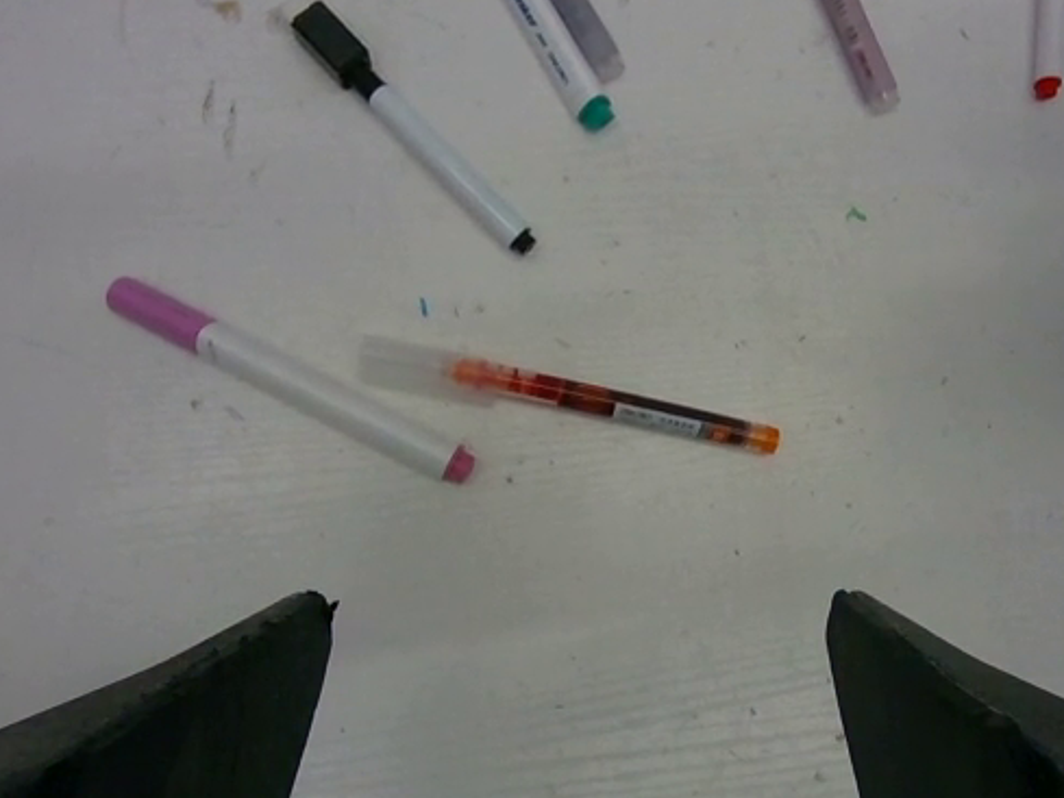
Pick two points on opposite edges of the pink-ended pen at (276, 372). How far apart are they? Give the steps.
Physical span ~ 12.4 cm
Opposite edges: (109, 286), (470, 473)
Span in pixels = sqrt((470 - 109)**2 + (473 - 286)**2) = 407 px
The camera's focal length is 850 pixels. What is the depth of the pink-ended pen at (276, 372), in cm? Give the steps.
Depth = focal length * physical span / span in pixels = 850 * 12.4 / 407 = 25.9 cm
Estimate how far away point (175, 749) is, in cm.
9.5
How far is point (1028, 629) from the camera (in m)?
0.310
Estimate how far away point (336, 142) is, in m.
0.280
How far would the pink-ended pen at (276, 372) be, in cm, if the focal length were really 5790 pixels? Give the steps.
Depth = focal length * physical span / span in pixels = 5790 * 12.4 / 407 = 176.4 cm
